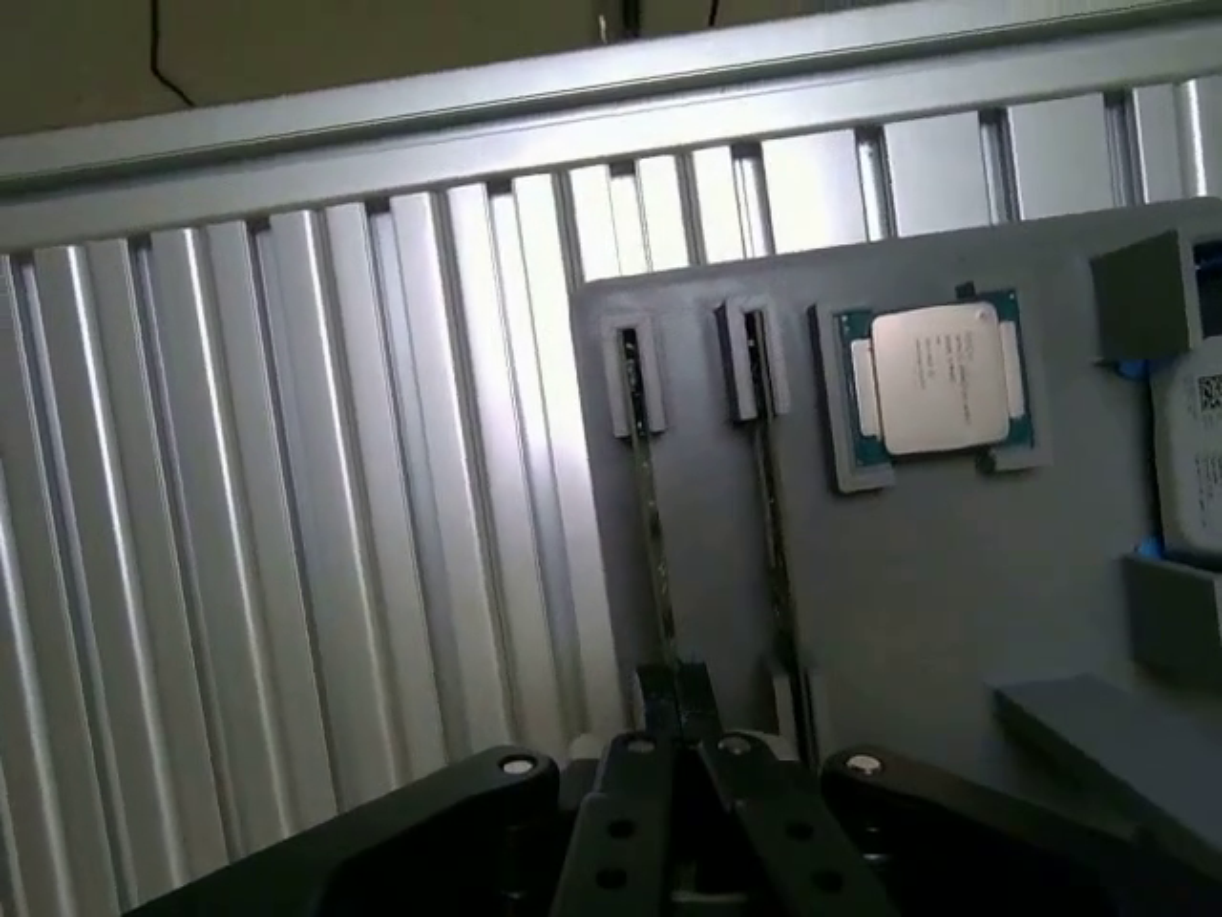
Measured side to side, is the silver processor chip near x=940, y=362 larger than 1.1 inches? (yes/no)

yes

